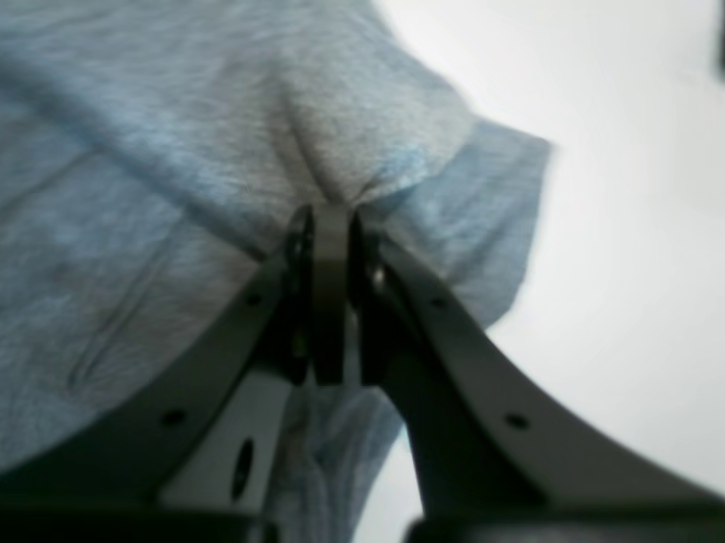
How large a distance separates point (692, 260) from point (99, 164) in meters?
0.302

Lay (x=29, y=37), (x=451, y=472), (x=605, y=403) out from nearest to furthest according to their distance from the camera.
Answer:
(x=451, y=472) < (x=29, y=37) < (x=605, y=403)

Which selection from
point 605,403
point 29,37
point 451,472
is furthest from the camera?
point 605,403

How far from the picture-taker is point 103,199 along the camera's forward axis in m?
0.183

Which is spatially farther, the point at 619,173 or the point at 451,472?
the point at 619,173

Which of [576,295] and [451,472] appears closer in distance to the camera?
[451,472]

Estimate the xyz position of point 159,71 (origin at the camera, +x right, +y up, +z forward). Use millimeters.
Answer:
(-90, 89, 179)

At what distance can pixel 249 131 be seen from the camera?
0.188 m

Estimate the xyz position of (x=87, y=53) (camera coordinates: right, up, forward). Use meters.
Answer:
(-0.120, 0.095, 0.173)

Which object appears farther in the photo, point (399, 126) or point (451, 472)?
point (399, 126)

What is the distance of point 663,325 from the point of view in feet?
0.761

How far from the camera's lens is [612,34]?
0.669 ft

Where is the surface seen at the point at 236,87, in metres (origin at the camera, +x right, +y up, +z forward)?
(-0.057, 0.083, 0.184)

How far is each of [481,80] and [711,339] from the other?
7.59 inches

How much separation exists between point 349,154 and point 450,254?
0.070m

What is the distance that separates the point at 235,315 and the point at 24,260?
16.6 centimetres

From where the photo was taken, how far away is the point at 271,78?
7.32 inches

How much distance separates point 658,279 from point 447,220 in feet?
0.400

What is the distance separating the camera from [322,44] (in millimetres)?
187

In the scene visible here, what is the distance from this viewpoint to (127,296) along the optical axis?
0.190 m

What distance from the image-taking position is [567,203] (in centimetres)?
21.4

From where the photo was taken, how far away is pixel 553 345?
0.225m

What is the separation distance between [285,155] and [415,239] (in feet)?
0.240
